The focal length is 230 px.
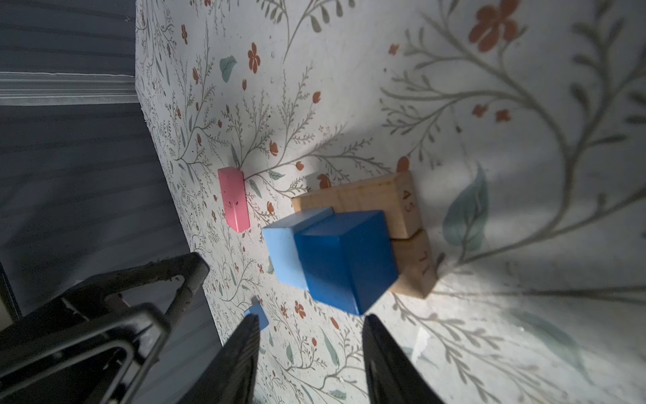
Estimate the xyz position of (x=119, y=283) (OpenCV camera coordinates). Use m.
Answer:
(-0.113, 0.048, 0.133)

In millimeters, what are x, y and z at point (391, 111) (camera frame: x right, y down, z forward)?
(35, -35, 99)

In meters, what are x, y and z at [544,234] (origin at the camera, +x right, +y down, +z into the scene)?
(0.075, 0.011, 0.073)

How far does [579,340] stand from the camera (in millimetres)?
73

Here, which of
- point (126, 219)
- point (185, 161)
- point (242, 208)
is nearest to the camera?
point (242, 208)

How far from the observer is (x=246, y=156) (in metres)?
0.212

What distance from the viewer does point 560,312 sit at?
0.247 ft

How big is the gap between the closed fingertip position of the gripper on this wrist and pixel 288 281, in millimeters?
27

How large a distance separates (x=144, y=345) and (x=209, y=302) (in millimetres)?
530

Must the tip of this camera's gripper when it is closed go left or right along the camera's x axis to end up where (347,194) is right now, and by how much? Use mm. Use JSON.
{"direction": "right", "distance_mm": 19}

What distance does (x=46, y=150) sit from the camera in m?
0.489

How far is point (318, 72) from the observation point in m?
0.124

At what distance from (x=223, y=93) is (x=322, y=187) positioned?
0.139 m

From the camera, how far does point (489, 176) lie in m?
0.080

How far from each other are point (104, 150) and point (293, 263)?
0.674m

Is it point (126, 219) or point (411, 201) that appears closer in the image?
point (411, 201)

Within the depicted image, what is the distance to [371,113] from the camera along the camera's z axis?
0.350ft

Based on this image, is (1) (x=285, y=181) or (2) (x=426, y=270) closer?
(2) (x=426, y=270)

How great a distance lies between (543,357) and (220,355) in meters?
0.113

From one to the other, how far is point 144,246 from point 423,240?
2.224 feet

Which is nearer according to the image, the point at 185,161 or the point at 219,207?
the point at 219,207

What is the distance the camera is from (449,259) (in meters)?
0.098

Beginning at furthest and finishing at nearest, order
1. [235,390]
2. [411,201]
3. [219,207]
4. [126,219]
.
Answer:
[126,219] → [219,207] → [411,201] → [235,390]

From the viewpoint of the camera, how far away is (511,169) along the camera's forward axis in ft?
0.245

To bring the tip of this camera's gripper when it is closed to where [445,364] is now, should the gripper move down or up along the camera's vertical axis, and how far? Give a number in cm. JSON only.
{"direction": "down", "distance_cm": 2.7}

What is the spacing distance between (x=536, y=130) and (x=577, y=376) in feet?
0.258

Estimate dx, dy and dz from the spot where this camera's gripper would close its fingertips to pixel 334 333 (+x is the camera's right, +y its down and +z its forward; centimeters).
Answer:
(1.9, 5.1, 8.6)
